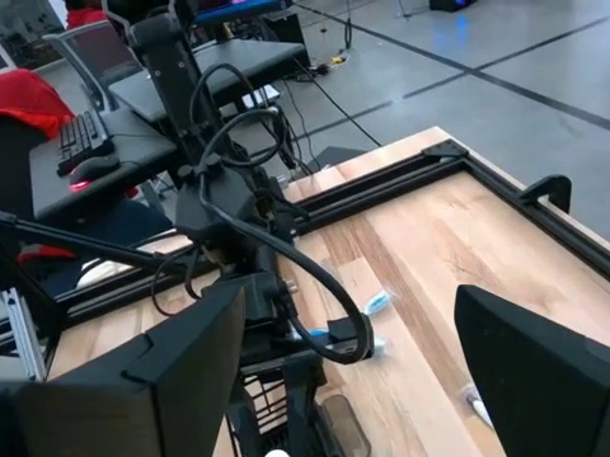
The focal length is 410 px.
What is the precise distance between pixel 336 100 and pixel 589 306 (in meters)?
3.185

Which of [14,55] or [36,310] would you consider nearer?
[36,310]

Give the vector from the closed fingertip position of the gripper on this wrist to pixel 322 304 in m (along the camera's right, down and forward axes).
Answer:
(0.011, 0.083, 0.447)

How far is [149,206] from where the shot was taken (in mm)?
1620

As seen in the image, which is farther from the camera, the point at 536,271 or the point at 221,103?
the point at 221,103

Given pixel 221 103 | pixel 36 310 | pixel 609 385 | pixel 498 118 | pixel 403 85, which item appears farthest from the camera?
pixel 403 85

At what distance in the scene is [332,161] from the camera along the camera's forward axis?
2093mm

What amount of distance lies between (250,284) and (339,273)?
12.07 inches

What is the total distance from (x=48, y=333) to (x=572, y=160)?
2216 mm

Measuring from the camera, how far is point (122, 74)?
235.1 centimetres

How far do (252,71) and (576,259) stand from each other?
2.823 ft

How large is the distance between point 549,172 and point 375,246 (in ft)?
5.723

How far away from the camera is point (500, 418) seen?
0.085 m

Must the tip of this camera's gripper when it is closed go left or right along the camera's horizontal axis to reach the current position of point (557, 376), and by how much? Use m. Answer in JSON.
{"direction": "right", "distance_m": 0.029}

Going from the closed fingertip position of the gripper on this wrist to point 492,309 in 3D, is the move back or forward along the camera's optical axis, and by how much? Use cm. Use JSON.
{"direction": "back", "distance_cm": 2.2}

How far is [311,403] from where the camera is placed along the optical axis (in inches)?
12.47

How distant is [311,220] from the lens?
0.692 m

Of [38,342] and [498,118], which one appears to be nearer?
[38,342]

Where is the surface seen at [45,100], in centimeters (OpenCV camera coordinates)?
(-92.1, -45.3, 146.4)

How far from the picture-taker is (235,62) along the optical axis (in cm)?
115.2

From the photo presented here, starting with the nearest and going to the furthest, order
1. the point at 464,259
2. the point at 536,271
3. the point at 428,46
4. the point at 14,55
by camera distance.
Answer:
the point at 536,271 < the point at 464,259 < the point at 428,46 < the point at 14,55

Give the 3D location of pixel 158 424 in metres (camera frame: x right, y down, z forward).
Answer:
(-0.022, 0.029, 0.061)

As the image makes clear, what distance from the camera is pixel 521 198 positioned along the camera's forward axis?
57.1 centimetres

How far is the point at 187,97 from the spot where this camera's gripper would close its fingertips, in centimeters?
33.7

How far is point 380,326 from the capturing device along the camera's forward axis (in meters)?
0.500

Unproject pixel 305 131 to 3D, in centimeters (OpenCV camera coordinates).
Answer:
(0.6, -72.8, 309.0)

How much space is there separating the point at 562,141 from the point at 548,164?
22.6 centimetres
